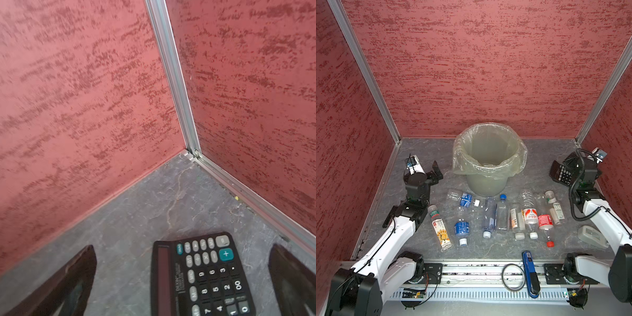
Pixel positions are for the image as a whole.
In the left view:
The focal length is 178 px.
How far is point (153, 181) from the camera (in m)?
0.490
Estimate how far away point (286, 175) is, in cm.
32.2
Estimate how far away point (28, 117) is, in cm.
33.9
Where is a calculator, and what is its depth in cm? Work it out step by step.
Pixel: (215, 273)
Edges: (150, 273), (245, 273)
Apparent span = 245 - 150 = 95 px
Physical span ≈ 14.8 cm
Depth = focal length × physical span / apparent span = 178 × 14.8 / 95 = 27.7 cm
